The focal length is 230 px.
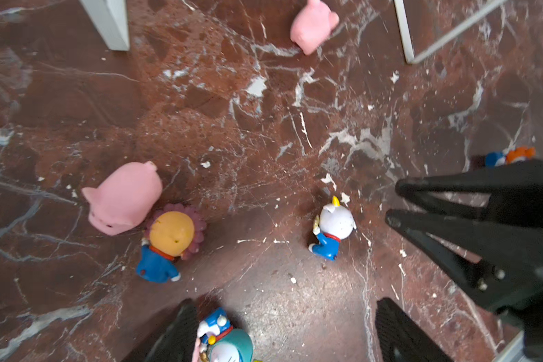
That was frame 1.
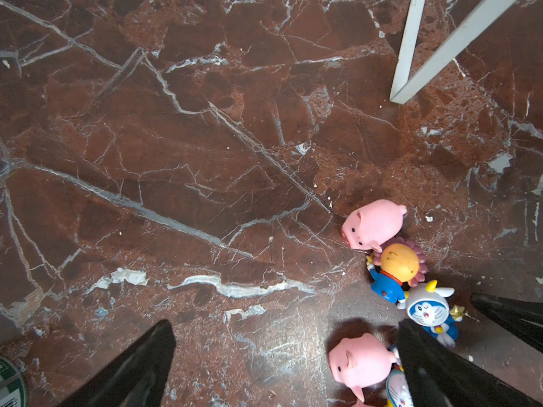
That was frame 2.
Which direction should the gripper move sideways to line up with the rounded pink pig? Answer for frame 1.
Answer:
left
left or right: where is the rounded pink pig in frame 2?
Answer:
right
